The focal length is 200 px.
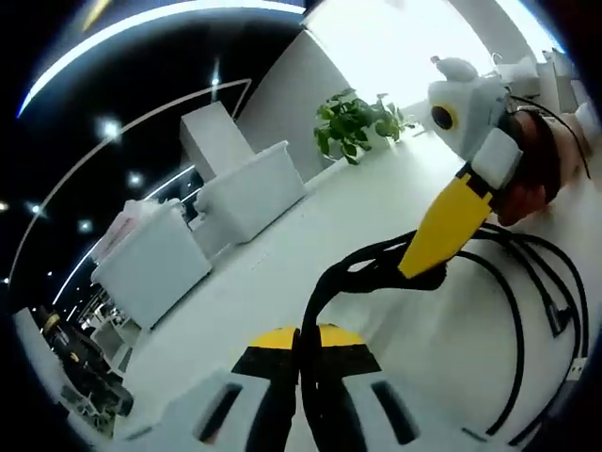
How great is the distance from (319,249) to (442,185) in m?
0.217

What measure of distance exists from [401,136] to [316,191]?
0.577 m

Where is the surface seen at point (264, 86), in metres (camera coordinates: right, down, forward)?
(-0.775, -2.576, 2.833)

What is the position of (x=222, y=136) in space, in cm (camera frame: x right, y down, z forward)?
(-130.4, -142.4, 259.0)

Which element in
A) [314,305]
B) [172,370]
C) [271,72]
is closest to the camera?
[314,305]

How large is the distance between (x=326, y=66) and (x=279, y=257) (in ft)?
9.083

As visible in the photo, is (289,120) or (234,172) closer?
(234,172)

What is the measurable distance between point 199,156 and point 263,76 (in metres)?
1.870

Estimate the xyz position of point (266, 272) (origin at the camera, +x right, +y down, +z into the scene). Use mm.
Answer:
(-74, 78, 347)

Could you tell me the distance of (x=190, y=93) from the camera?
6.542 feet

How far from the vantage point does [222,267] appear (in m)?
0.581

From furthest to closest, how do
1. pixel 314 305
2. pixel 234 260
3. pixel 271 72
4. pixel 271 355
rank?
pixel 271 72
pixel 234 260
pixel 314 305
pixel 271 355

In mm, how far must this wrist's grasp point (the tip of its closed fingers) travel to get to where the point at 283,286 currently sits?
148

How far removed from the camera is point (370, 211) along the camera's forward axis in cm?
31.8

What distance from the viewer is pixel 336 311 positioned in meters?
0.170

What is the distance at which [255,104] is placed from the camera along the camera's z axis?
327.5cm

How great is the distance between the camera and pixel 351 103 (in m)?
0.772

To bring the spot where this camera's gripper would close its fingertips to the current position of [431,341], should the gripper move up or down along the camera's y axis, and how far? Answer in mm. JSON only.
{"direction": "down", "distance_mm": 20}

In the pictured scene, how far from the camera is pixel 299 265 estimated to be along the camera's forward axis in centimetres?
29.8

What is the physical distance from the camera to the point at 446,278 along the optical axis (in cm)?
12.4

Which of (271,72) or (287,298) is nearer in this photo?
(287,298)

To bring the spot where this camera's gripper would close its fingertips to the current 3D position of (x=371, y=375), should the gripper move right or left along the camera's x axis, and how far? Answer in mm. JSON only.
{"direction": "right", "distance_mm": 25}

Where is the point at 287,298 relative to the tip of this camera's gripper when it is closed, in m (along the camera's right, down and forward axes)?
(-0.023, 0.035, 0.110)

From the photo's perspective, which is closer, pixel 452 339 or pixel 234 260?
pixel 452 339

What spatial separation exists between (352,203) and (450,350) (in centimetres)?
34.5

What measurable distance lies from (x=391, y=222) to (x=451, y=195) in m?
0.174

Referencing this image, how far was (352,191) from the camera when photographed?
1.576 ft
